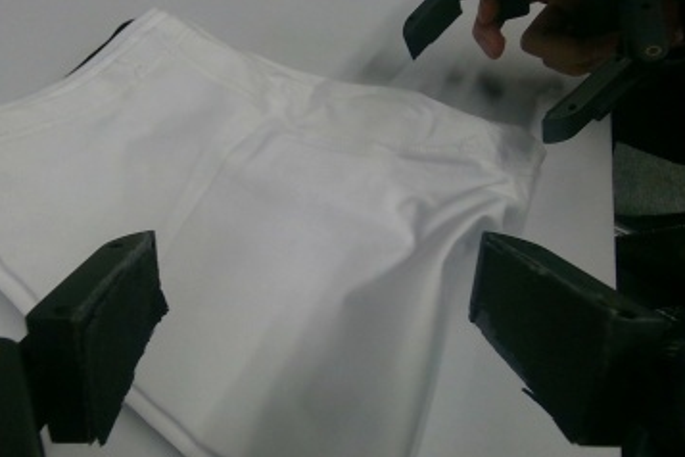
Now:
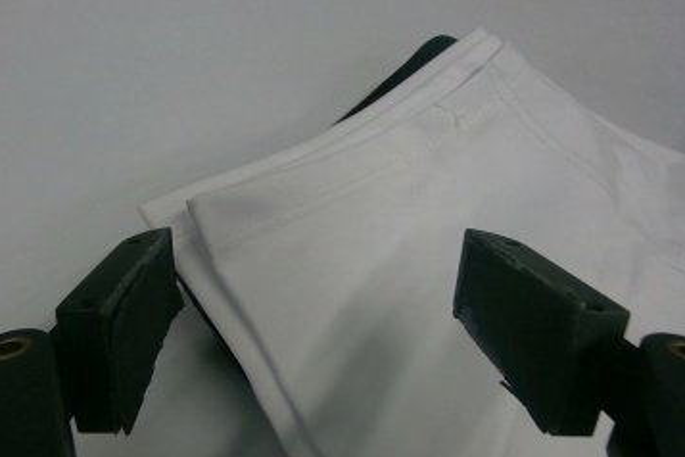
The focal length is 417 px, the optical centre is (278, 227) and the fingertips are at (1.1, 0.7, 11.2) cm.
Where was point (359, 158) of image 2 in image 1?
[60, 104]
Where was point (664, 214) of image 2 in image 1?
[303, 112]
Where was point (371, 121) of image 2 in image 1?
[73, 80]
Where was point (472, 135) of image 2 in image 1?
[151, 80]
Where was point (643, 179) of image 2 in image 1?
[291, 92]
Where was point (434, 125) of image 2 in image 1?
[119, 76]
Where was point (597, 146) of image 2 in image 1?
[251, 77]
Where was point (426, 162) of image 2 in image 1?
[117, 101]
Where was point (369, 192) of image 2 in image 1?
[68, 126]
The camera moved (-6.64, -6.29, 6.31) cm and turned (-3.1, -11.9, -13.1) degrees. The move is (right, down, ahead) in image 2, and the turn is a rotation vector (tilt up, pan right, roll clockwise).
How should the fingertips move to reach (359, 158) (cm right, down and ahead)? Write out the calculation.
Same point in image 1: (60, 104)
Lens distortion: small
With the camera's turn undone = (60, 104) rotated by (3.1, 11.9, 13.1) degrees = (190, 55)
Parallax in x = 190 - 359 = -169 px
Pixels from centre = 190 - 278 = -88 px
Depth = (focal length * move right - pixels from centre * move ahead) / parallax = (417 * (-6.64) - (-88) * 6.31) / (-169) = (-2768.88 - (-555.28)) / (-169) = -2213.6 / (-169) = 13.1 cm
Right of the camera = (x - centre x) * depth / focal length = (359 - 278) * 13.1 / 417 = 2.5 cm
Down from the camera = (y - centre y) * depth / focal length = (158 - 227) * 13.1 / 417 = -2.2 cm
Offset = (right, down, depth) - fingertips = (2.5, -2.2, 13.1) - (1.1, 0.7, 11.2) = (1.4, -2.9, 1.9) cm
Between the fingers? no
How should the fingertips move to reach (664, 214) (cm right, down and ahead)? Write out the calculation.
Same point in image 1: (303, 112)
Lens distortion: small
With the camera's turn undone = (303, 112) rotated by (3.1, 11.9, 13.1) degrees = (423, 102)
Parallax in x = 423 - 664 = -241 px
Pixels from centre = 423 - 278 = 145 px
Depth = (focal length * move right - pixels from centre * move ahead) / parallax = (417 * (-6.64) - 145 * 6.31) / (-241) = (-2768.88 - 914.95) / (-241) = -3683.83 / (-241) = 15.3 cm
Right of the camera ~ 14.4 cm
Down from the camera ~ -0.5 cm
Offset = (right, down, depth) - fingertips = (14.4, -0.5, 15.3) - (1.1, 0.7, 11.2) = (13.3, -1.2, 4.1) cm
Between the fingers? no
